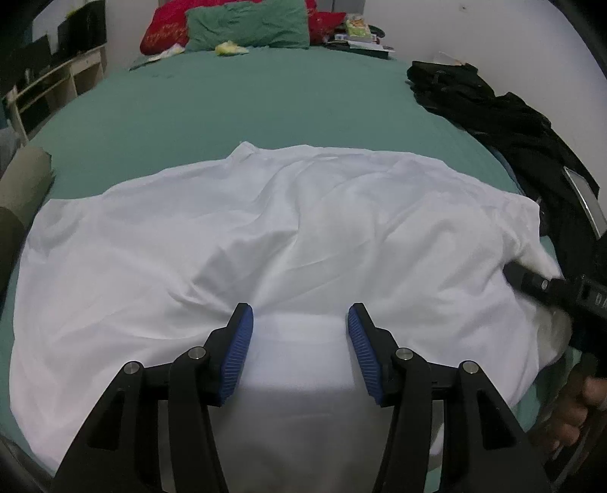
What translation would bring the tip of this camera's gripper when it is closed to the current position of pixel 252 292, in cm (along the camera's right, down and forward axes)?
(-2.3, -1.4, -2.0)

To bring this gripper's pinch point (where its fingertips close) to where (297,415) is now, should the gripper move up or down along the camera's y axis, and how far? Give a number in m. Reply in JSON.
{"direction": "down", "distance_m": 0.032}

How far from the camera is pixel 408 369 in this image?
6.3cm

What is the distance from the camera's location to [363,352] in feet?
0.28

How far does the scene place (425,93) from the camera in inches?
15.56

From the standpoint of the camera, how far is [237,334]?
8.3 centimetres

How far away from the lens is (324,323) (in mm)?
104

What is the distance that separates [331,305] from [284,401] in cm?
5.0

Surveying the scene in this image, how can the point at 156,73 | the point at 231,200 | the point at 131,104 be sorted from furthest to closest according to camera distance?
the point at 156,73 > the point at 131,104 > the point at 231,200

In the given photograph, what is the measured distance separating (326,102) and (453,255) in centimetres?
25.4

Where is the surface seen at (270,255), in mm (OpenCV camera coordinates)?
(-15, 3, 120)

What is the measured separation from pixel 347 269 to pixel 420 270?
0.04m

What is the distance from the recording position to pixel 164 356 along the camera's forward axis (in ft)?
0.28

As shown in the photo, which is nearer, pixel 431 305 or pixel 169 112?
pixel 431 305

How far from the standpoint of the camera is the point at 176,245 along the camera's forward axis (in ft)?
0.38

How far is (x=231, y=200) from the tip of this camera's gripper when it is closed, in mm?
81

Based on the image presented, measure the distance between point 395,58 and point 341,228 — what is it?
4.441 ft

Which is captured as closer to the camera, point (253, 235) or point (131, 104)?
point (253, 235)

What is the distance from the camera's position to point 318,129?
0.22 metres

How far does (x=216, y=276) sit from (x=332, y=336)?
0.203ft

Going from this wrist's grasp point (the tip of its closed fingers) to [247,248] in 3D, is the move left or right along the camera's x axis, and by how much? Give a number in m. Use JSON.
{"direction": "left", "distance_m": 0.027}

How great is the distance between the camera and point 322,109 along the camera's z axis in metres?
0.25

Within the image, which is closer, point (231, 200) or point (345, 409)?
point (345, 409)

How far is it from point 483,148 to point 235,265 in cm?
44.8

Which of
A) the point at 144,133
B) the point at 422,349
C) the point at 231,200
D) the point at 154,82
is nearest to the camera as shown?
the point at 422,349

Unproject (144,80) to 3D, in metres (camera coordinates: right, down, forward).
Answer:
(-0.408, -0.439, 0.386)

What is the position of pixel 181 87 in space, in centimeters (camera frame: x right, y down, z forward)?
(-21.2, -28.8, 30.3)
